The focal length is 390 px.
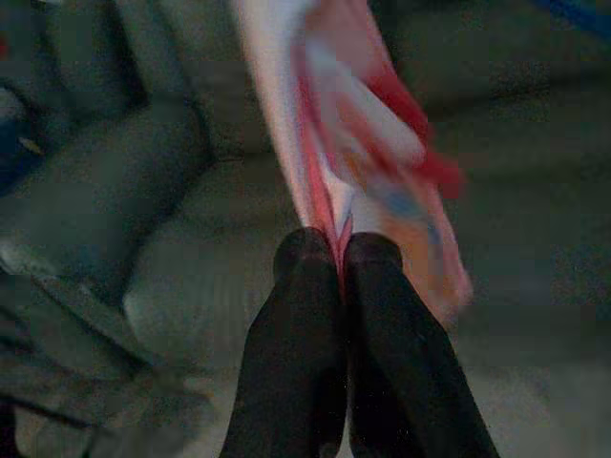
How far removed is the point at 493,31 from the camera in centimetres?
84.1

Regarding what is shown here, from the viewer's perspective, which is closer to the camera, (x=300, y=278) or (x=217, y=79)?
(x=300, y=278)

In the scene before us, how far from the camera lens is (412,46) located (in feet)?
2.887

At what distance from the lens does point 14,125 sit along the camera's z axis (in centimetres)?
95.7

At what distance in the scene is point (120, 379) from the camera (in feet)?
3.111

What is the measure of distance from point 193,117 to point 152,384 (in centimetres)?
68.5

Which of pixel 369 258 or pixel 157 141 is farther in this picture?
pixel 157 141

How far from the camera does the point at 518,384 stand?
0.751m

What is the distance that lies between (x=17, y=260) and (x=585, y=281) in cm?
83.5

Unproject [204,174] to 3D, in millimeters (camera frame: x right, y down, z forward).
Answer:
(-241, -135, 911)

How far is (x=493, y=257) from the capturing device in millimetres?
503

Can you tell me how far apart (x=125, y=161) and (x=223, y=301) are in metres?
0.412

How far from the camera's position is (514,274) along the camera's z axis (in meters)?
0.497

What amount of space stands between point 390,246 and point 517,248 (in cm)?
48.9

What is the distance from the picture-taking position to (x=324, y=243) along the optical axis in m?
0.087

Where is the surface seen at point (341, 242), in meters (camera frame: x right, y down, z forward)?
(0.008, 0.003, 0.089)

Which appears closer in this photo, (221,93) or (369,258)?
(369,258)

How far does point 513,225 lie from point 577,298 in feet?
0.391

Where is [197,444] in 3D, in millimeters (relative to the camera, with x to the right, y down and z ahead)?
(-240, 464, 846)

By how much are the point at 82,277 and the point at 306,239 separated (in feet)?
2.155

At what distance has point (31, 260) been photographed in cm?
62.0
